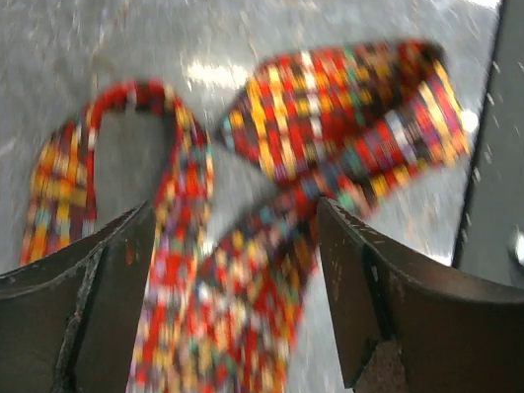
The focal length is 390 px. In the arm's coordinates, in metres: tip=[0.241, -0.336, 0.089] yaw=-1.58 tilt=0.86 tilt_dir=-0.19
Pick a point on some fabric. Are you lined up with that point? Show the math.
Fabric: at (340, 124)
Where the gripper would land, going straight down: (212, 189)
Error right in the image: about 0.080 m
Error up in the image: about 0.037 m
Image right, in the arm's axes = (cos(yaw), sin(yaw)) = (cos(-1.58), sin(-1.58)) = (-0.009, -1.000)
Image up, in the arm's axes = (-sin(yaw), cos(yaw)) = (1.000, -0.009)
Move = error right * image right + error up * image up = 0.080 * (-0.009, -1.000) + 0.037 * (1.000, -0.009) = (0.036, -0.080) m
New position = tip + move = (0.241, -0.336) + (0.036, -0.080) = (0.277, -0.416) m
Distance to move = sqrt(0.036^2 + (-0.080)^2) = 0.088 m
Lined up (within 0.02 m)? 0.088 >= 0.02, so no
